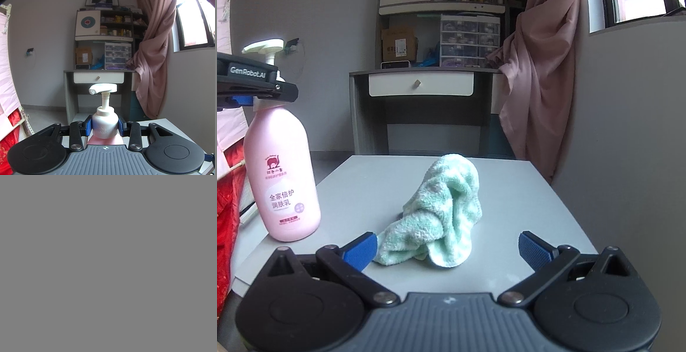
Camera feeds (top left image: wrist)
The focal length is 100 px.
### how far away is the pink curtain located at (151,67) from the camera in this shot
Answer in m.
1.08

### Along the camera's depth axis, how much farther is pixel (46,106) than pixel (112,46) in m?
0.34

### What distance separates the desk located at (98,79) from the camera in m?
1.12

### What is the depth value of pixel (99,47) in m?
1.47

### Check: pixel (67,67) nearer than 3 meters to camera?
yes

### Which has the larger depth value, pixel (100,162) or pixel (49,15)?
pixel (49,15)

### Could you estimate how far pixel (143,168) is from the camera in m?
0.04

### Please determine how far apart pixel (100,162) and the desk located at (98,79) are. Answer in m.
1.09

